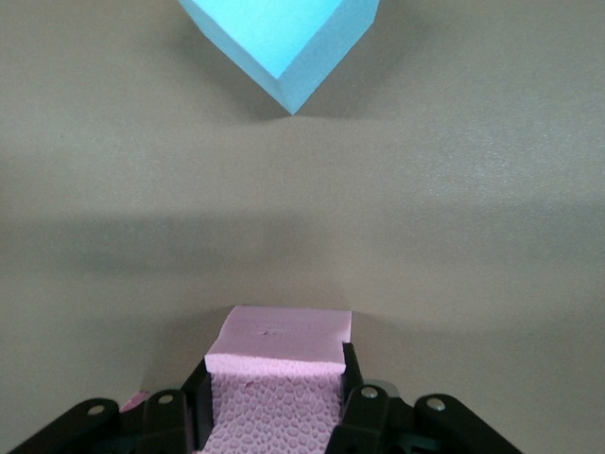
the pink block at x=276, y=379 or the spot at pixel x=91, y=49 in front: The pink block at x=276, y=379.
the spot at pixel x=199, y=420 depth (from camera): 12.0 cm.
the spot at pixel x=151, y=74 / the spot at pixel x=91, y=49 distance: 3.5 cm.
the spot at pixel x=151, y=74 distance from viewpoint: 18.4 cm.
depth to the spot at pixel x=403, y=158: 18.0 cm.
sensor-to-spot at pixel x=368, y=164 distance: 18.1 cm.
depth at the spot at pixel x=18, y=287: 19.9 cm.
